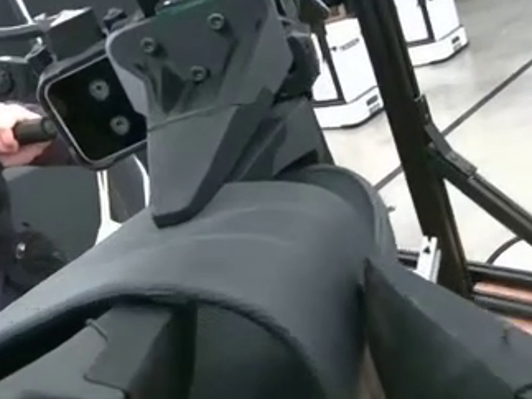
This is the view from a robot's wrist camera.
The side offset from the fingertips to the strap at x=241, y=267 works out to 0.8 cm left.
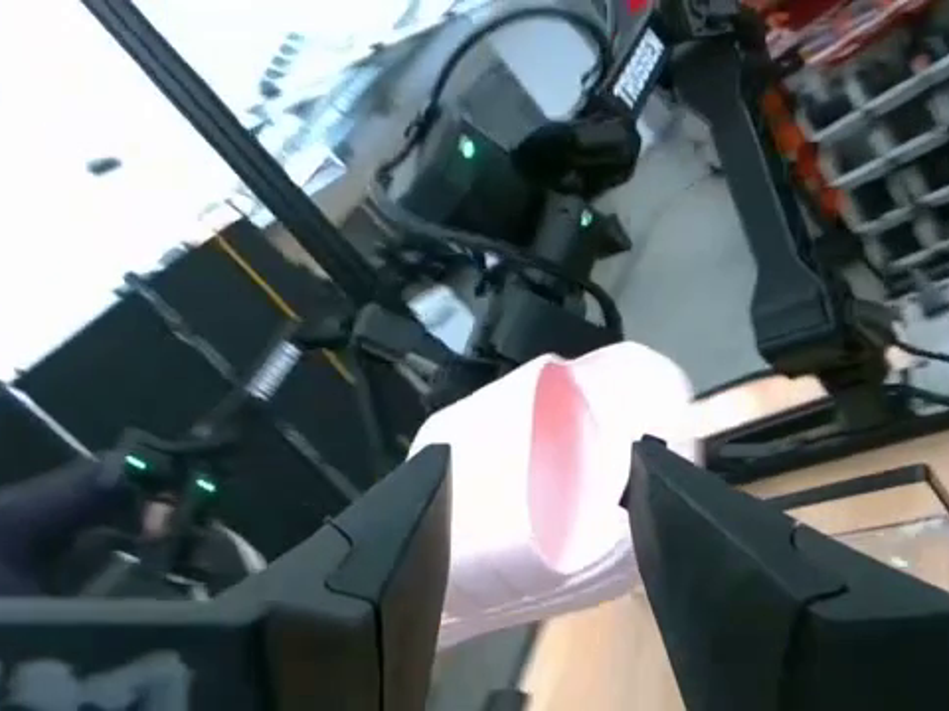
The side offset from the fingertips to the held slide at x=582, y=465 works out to 2.8 cm right.
